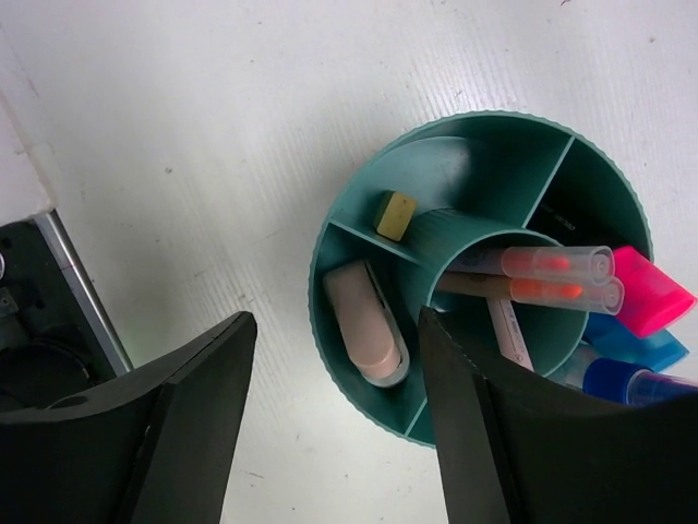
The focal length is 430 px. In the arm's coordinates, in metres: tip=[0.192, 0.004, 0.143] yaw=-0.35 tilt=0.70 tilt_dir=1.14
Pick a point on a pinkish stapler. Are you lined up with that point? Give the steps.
Pinkish stapler: at (365, 322)
Where the gripper would land if lowered straight down: (332, 287)
Gap right in the image ≈ 0.015 m
Gap up in the image ≈ -0.014 m
Image right, in the arm's axes = (cos(yaw), sin(yaw)) = (cos(-0.35), sin(-0.35)) = (0.939, -0.343)
Image up, in the arm's axes = (-sin(yaw), cos(yaw)) = (0.343, 0.939)
Move = gap right * image right + gap up * image up = 0.015 * (0.939, -0.343) + (-0.014) * (0.343, 0.939) = (0.009, -0.018) m
New position = tip + move = (0.192, 0.004) + (0.009, -0.018) = (0.201, -0.014) m
Distance to move = sqrt(0.009^2 + (-0.018)^2) = 0.02012 m
Lined up (within 0.02 m)? 0.02012 >= 0.02, so no
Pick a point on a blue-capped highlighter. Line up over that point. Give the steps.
Blue-capped highlighter: at (641, 345)
Where the gripper would land if lowered straight down: (332, 287)
Gap right in the image ≈ 0.121 m
Gap up in the image ≈ -0.017 m
Image right, in the arm's axes = (cos(yaw), sin(yaw)) = (cos(-0.35), sin(-0.35)) = (0.939, -0.343)
Image up, in the arm's axes = (-sin(yaw), cos(yaw)) = (0.343, 0.939)
Move = gap right * image right + gap up * image up = 0.121 * (0.939, -0.343) + (-0.017) * (0.343, 0.939) = (0.108, -0.057) m
New position = tip + move = (0.192, 0.004) + (0.108, -0.057) = (0.300, -0.053) m
Distance to move = sqrt(0.108^2 + (-0.057)^2) = 0.122 m
Lined up to begin with (within 0.02 m)? 0.122 >= 0.02, so no
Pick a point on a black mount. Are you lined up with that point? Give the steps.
Black mount: at (44, 328)
Where the gripper would land if lowered straight down: (332, 287)
Gap right in the image ≈ -0.179 m
Gap up in the image ≈ -0.038 m
Image right, in the arm's axes = (cos(yaw), sin(yaw)) = (cos(-0.35), sin(-0.35)) = (0.939, -0.343)
Image up, in the arm's axes = (-sin(yaw), cos(yaw)) = (0.343, 0.939)
Move = gap right * image right + gap up * image up = -0.179 * (0.939, -0.343) + (-0.038) * (0.343, 0.939) = (-0.181, 0.026) m
New position = tip + move = (0.192, 0.004) + (-0.181, 0.026) = (0.011, 0.030) m
Distance to move = sqrt((-0.181)^2 + 0.026^2) = 0.183 m
Lined up (within 0.02 m)? 0.183 >= 0.02, so no
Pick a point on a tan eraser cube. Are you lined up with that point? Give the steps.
Tan eraser cube: at (394, 214)
Where the gripper would land if lowered straight down: (332, 287)
Gap right in the image ≈ 0.029 m
Gap up in the image ≈ 0.033 m
Image right, in the arm's axes = (cos(yaw), sin(yaw)) = (cos(-0.35), sin(-0.35)) = (0.939, -0.343)
Image up, in the arm's axes = (-sin(yaw), cos(yaw)) = (0.343, 0.939)
Move = gap right * image right + gap up * image up = 0.029 * (0.939, -0.343) + 0.033 * (0.343, 0.939) = (0.039, 0.021) m
New position = tip + move = (0.192, 0.004) + (0.039, 0.021) = (0.231, 0.025) m
Distance to move = sqrt(0.039^2 + 0.021^2) = 0.044 m
Lined up (within 0.02 m)? 0.044 >= 0.02, so no
